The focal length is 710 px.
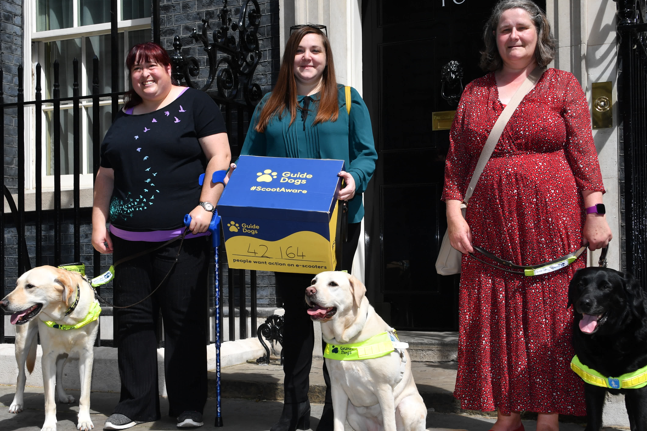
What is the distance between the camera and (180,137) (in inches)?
144

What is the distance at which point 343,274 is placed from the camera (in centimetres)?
298

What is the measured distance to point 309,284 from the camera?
3.37m

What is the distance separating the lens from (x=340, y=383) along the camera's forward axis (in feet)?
10.0

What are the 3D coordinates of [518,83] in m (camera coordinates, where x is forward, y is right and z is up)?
(3.20, 0.88, 0.59)

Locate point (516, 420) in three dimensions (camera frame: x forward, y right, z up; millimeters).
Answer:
(3241, 884, -938)

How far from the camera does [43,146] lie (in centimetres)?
639

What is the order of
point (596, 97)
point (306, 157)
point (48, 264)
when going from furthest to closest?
point (48, 264) → point (596, 97) → point (306, 157)

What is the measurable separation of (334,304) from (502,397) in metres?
0.89

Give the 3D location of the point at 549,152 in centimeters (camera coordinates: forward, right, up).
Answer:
(311, 99, 27)

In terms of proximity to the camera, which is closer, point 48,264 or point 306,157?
point 306,157

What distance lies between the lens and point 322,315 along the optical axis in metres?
2.93

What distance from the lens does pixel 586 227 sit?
3079 millimetres

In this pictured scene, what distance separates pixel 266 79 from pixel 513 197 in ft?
8.90

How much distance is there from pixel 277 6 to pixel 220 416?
3024 millimetres

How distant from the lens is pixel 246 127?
5.36 metres

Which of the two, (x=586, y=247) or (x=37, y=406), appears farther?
(x=37, y=406)

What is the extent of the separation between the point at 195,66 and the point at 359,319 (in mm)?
2427

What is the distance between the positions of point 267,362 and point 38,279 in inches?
72.1

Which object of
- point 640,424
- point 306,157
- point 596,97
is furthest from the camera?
point 596,97

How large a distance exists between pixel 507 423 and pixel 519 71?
5.24ft

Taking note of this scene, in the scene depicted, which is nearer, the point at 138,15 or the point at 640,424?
the point at 640,424

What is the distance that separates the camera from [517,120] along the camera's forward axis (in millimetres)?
3095
